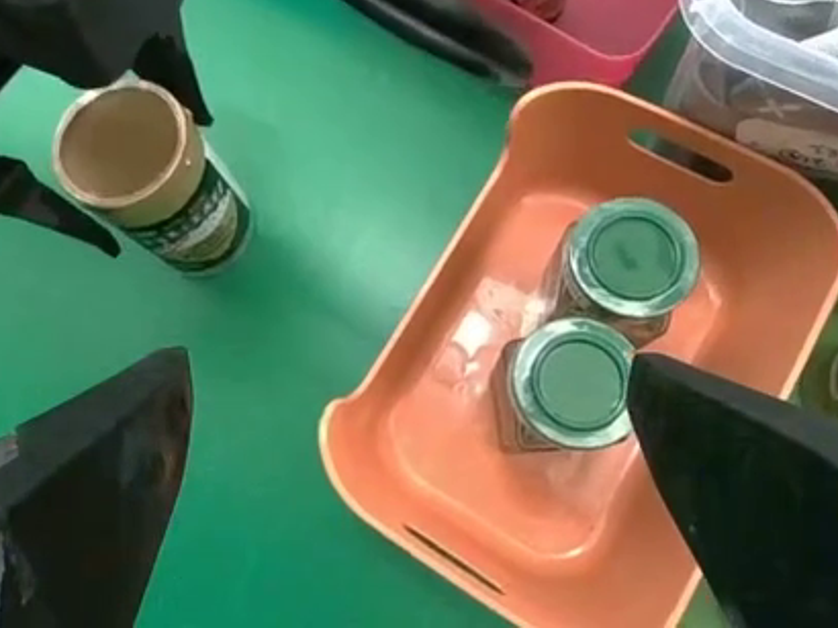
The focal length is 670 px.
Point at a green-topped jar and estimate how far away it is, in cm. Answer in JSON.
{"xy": [624, 266], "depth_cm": 23.3}
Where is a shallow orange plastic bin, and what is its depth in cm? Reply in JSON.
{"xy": [542, 528], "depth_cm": 30.7}
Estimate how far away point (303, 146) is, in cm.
39.0
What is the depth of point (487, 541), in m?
0.31
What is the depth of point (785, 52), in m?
0.21
